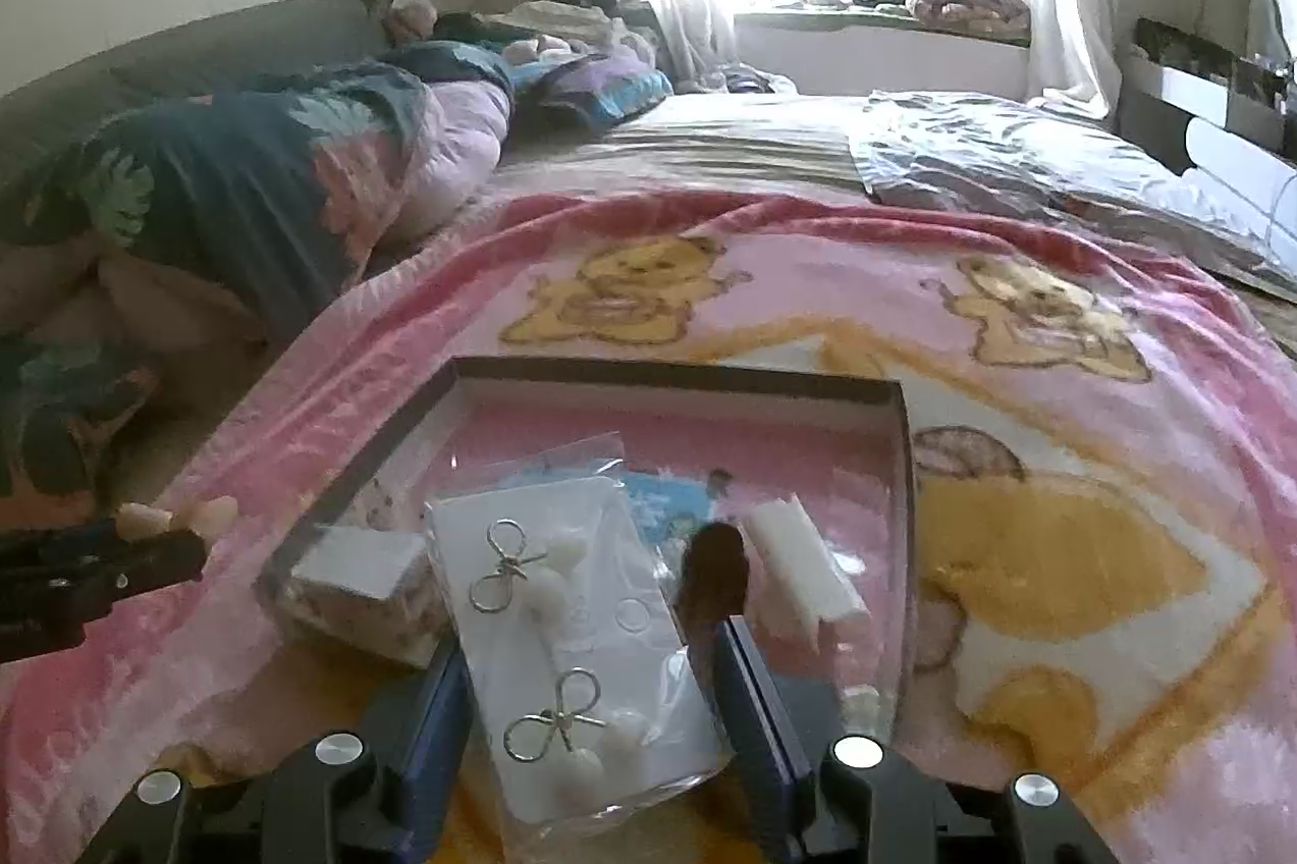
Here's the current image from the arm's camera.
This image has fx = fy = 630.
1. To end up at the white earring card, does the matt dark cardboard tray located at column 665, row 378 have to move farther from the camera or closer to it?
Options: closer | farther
closer
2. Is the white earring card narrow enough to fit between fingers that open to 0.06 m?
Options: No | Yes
Yes
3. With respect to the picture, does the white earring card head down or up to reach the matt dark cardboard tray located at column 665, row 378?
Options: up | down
up
